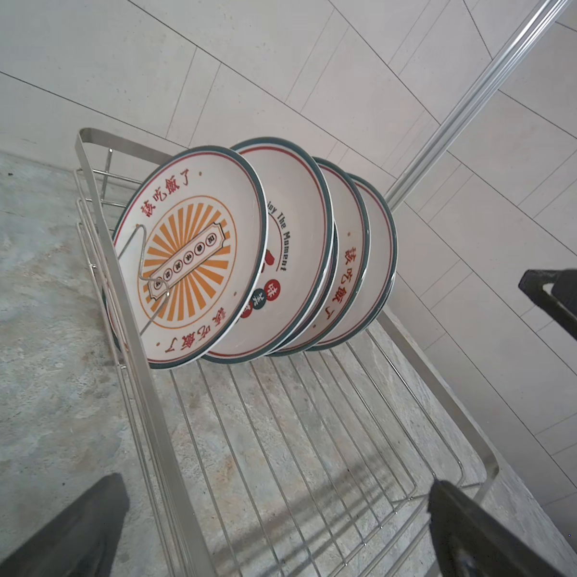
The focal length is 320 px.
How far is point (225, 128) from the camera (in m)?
0.519
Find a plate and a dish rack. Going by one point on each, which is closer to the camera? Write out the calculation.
Plate: at (300, 217), depth: about 26.9 cm
Dish rack: at (294, 453), depth: about 33.1 cm
Comparison: 26.9 < 33.1
Closer to the camera: plate
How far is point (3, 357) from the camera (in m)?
0.241
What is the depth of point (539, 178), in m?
0.621
